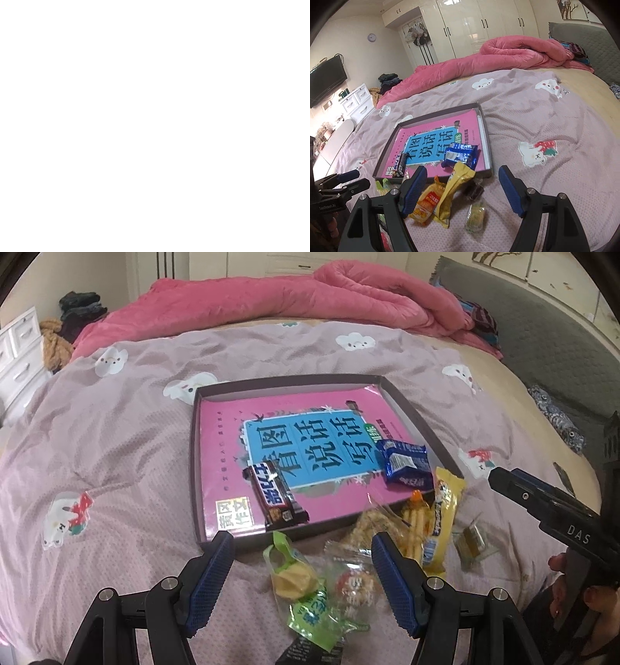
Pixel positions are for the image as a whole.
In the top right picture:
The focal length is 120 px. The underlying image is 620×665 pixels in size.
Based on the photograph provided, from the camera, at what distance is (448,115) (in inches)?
14.76

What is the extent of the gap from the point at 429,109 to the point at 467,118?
0.20 meters

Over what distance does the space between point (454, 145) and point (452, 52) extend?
261.7 centimetres

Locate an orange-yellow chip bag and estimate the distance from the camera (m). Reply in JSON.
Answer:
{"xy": [426, 203], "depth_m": 0.165}

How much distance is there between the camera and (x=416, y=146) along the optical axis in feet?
1.05

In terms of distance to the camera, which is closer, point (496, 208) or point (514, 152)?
point (496, 208)

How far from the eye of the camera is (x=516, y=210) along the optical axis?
0.07 m

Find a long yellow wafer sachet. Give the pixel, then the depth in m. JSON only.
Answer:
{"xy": [453, 192], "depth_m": 0.161}

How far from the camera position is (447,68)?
684 mm

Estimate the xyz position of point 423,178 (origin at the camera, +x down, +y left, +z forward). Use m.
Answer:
(0.040, 0.037, 0.101)

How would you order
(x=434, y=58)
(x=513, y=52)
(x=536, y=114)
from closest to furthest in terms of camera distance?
(x=536, y=114) < (x=513, y=52) < (x=434, y=58)

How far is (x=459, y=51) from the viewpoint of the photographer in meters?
2.10

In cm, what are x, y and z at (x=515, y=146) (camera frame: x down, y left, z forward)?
(2.3, -10.9, 23.4)

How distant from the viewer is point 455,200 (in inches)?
7.44

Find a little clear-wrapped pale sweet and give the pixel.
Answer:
(476, 216)

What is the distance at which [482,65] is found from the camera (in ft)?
2.11

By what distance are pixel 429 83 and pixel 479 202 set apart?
728mm

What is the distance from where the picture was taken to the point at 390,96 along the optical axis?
0.70 m

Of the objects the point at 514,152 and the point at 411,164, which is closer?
the point at 514,152

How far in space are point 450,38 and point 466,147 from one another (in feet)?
8.71
